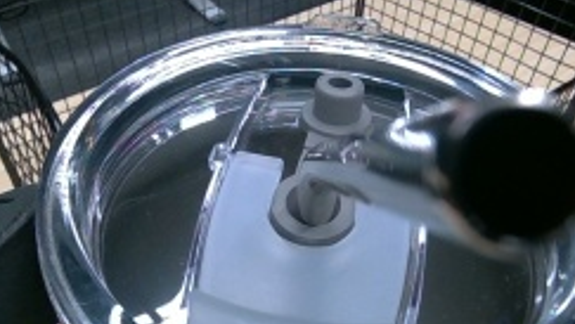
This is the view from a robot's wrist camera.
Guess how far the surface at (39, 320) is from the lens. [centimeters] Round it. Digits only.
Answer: 8
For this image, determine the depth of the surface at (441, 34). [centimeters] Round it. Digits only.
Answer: 60
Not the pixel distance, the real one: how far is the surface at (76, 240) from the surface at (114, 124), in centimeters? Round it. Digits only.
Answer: 3
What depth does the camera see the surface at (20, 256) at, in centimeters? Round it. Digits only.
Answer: 7
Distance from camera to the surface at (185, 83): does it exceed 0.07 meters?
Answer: Yes.
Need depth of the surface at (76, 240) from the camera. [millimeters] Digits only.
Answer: 76
